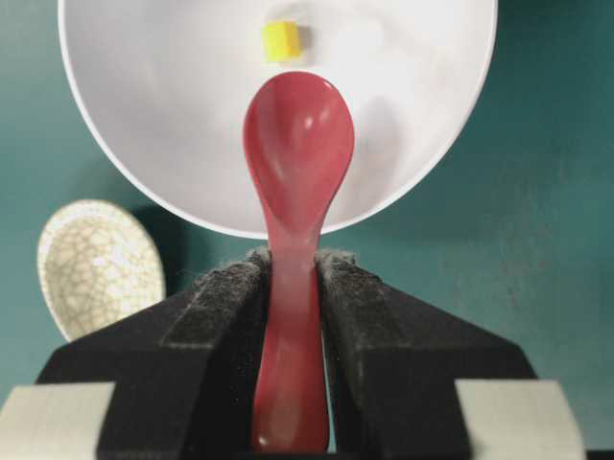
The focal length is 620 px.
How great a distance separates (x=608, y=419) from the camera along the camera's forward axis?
28.3 cm

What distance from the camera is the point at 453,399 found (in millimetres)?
76

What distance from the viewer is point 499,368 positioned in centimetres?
8.0

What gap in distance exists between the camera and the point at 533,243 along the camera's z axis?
27.2cm

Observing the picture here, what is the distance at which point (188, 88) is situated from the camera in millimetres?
262

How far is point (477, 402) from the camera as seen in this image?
75 millimetres

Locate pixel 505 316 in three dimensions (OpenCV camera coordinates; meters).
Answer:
(0.091, 0.035, 0.282)

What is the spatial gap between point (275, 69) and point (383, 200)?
85mm

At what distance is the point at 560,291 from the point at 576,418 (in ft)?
0.202

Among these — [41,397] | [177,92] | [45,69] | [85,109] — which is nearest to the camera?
[41,397]

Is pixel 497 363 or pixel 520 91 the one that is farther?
pixel 520 91

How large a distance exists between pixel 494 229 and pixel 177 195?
5.41 inches

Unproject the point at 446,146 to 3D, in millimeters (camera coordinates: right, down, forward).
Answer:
(49, -32, 211)

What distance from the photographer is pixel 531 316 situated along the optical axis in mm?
280

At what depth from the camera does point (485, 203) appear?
0.892 ft

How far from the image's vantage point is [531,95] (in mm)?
257

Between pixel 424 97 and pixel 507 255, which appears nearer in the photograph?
pixel 424 97

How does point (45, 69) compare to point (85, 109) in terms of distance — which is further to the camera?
point (45, 69)

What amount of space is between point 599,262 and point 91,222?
0.746 ft

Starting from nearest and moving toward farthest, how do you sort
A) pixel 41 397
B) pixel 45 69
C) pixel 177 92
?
pixel 41 397 < pixel 177 92 < pixel 45 69

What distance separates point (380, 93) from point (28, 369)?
0.243 meters

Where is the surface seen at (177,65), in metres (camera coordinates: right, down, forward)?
(-0.052, -0.072, 0.259)
